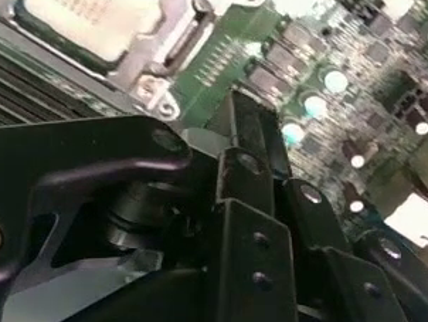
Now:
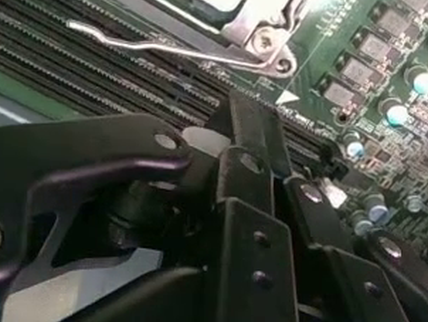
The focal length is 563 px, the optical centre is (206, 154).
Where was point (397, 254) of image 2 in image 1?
on the gripper
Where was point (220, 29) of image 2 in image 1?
[105, 75]
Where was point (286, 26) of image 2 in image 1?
[168, 76]
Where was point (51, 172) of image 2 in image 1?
on the gripper
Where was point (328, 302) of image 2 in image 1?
on the gripper
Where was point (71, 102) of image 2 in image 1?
out of view
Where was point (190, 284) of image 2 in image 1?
on the gripper
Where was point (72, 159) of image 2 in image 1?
on the gripper
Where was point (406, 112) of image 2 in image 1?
hidden
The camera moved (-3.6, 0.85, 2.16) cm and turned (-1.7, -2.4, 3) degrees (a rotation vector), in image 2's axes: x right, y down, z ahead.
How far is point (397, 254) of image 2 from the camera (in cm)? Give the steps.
Match in image 1: it moves with the camera, so can't triangulate
Depth by eye ≈ 11.6 cm
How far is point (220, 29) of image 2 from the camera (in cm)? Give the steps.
Match in image 1: (105, 75)
Lens distortion: small
With the camera's turn undone = (105, 75) rotated by (1.7, 2.4, -3) degrees = (124, 63)
Shift in x = 124 - 220 = -96 px
Pixels from centre = 124 - 206 = -82 px
Depth = (focal length × move right - pixels from centre × move ahead) / shift = (563 × (-3.6) - (-82) × 2.16) / (-96) = (-2026.8 - (-177.12)) / (-96) = -1849.68 / (-96) = 19.3 cm
